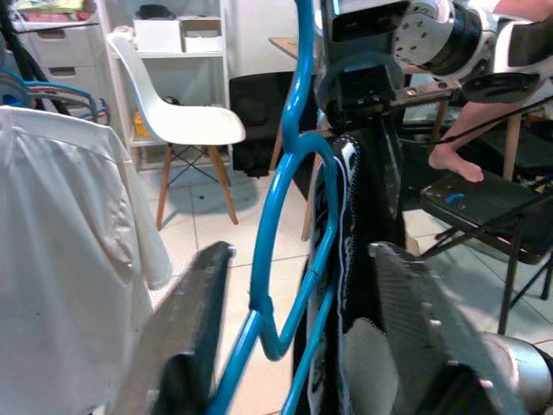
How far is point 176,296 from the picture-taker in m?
0.080

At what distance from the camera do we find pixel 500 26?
11.82 inches

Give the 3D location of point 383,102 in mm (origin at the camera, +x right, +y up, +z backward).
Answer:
(70, 70, -234)

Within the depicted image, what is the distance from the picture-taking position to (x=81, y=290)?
57.8 centimetres

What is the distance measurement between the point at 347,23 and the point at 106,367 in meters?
0.711

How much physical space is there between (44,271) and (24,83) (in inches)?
11.54

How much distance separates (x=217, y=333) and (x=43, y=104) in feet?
2.105

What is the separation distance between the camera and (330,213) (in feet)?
0.546

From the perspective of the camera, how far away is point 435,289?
0.081m

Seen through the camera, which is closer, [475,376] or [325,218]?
[475,376]

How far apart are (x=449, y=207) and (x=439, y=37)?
88.3 centimetres

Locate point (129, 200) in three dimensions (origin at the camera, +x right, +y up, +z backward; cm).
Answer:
(-25.0, 1.3, -59.5)

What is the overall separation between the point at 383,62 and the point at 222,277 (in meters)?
0.206

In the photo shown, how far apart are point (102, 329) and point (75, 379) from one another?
100mm

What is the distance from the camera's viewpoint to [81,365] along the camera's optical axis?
62.8 centimetres

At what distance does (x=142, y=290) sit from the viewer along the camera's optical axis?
26.24 inches

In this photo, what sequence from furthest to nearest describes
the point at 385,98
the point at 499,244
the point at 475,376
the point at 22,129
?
the point at 499,244, the point at 22,129, the point at 385,98, the point at 475,376

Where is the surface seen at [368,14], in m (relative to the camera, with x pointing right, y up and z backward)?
(0.054, 0.115, -0.210)

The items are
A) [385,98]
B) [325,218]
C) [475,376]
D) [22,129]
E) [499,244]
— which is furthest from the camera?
[499,244]

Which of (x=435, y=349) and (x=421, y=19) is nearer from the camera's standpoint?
(x=435, y=349)

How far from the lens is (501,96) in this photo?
1.072 feet

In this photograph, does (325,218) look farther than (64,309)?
No

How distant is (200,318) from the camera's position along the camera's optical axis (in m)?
0.071
